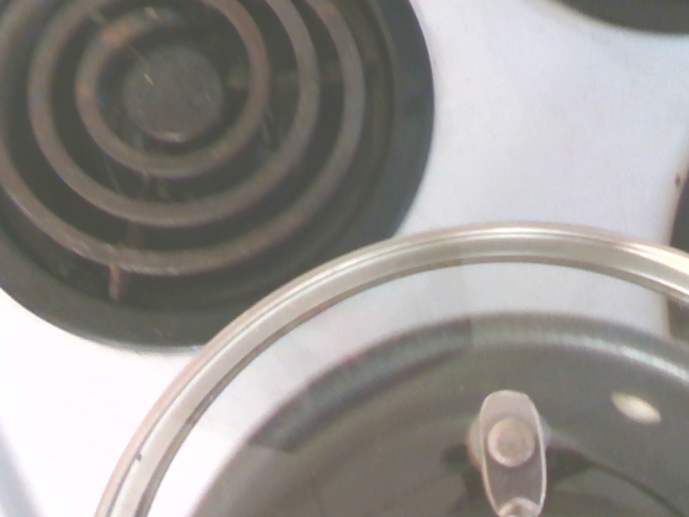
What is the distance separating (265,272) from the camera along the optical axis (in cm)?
30.9

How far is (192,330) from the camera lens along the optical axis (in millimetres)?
305

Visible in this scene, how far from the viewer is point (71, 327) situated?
0.307 m

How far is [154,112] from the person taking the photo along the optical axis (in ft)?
1.035

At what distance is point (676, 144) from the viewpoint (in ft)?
1.047

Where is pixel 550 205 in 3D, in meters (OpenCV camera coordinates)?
(0.074, -0.019, 0.316)

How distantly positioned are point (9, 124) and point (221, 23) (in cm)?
8.4

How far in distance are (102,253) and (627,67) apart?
200 millimetres

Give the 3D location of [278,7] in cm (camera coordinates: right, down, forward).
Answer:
(-2.4, -9.2, 32.1)

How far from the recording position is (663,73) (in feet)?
1.062

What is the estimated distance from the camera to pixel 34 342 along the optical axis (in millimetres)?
311

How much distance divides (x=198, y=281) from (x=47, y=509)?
9.1 cm

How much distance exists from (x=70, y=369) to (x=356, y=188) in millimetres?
118

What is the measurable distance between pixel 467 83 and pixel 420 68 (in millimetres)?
18

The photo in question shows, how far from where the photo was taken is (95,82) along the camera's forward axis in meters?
0.317

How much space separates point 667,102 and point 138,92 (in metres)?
0.192

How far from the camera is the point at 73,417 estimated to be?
1.006 feet

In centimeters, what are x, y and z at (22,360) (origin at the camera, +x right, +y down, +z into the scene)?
(-11.2, 3.6, 31.0)
